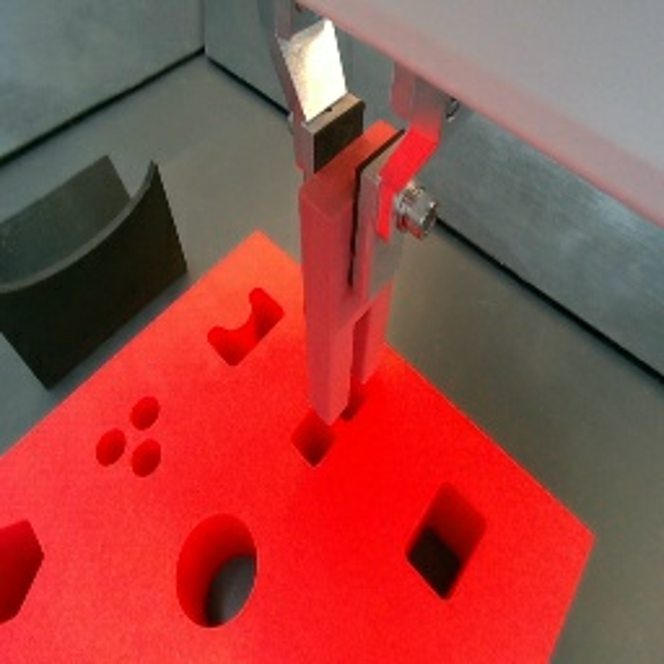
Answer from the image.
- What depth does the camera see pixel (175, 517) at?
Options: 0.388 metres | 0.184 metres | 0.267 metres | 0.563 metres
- 0.184 metres
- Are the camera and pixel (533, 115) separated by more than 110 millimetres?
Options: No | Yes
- No
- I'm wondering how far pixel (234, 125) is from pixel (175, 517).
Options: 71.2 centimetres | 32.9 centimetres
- 32.9 centimetres
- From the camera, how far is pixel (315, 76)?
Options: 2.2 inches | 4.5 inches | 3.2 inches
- 4.5 inches
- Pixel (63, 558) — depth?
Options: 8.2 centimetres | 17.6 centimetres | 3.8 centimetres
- 17.6 centimetres
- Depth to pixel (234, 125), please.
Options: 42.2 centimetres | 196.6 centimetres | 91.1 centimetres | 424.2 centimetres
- 42.2 centimetres
